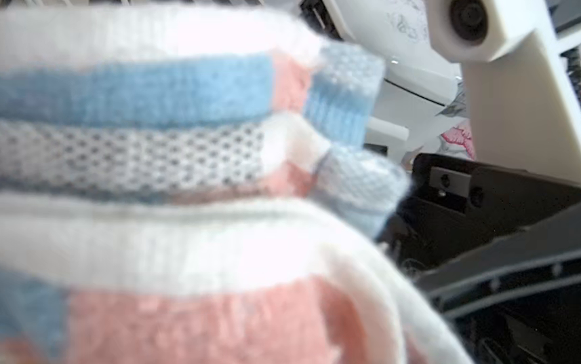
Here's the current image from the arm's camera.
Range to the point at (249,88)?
From the lens, the point at (249,88) is about 5.6 centimetres away.
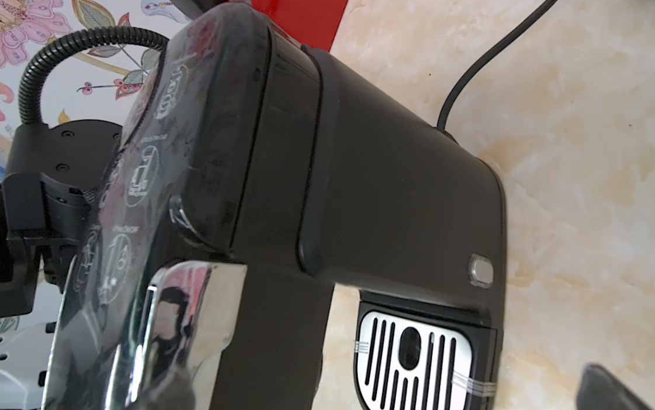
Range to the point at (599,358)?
From the lens, the point at (599,358) is about 23.0 centimetres away.
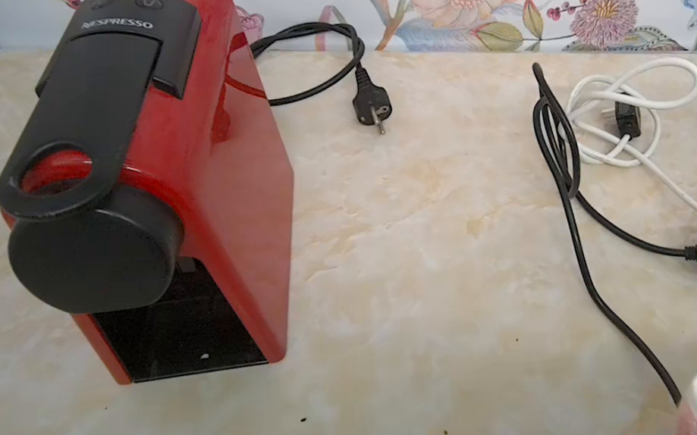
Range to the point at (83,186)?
From the lens, the point at (83,186) is about 23.6 centimetres away.
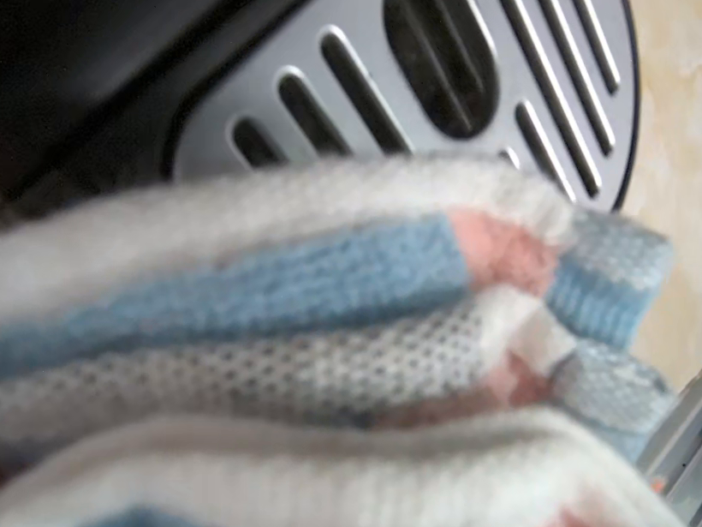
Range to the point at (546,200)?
From the lens, the point at (546,200) is about 6.6 centimetres away.
